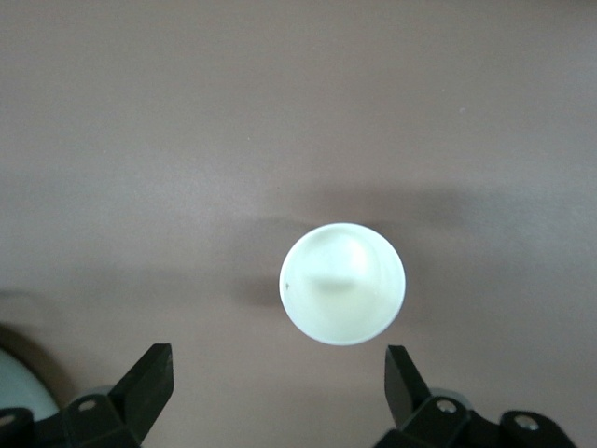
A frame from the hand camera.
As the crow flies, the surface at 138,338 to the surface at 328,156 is 22.7 centimetres.
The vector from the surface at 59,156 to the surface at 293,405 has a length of 29.4 centimetres.
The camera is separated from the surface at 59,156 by 30.5 centimetres.
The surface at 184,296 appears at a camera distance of 31.1 centimetres.
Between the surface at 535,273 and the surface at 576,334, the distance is 6.3 centimetres.
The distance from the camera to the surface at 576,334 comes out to 30.5 centimetres.
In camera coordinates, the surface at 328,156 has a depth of 30.0 centimetres.
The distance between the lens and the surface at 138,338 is 31.4 centimetres.
